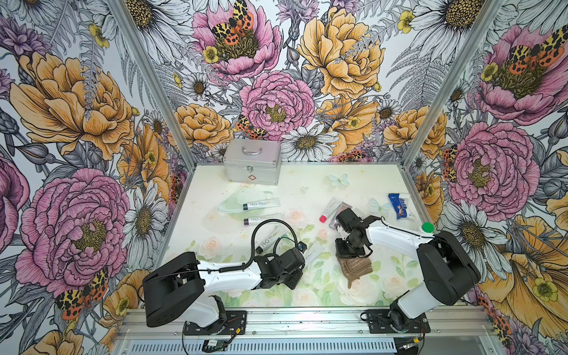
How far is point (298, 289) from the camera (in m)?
0.83
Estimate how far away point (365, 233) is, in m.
0.65
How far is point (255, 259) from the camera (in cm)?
61.7
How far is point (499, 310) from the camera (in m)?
0.72
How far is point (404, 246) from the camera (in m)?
0.54
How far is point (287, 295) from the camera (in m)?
0.82
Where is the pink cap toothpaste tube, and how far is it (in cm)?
(335, 203), 106.6 cm
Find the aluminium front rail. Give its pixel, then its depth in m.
(478, 335), 0.736 m
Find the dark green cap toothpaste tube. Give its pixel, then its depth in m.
(266, 203), 1.054 m
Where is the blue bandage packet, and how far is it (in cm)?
(400, 206), 101.9 cm
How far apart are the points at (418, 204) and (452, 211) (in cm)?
17.9
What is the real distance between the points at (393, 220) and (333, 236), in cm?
29.5
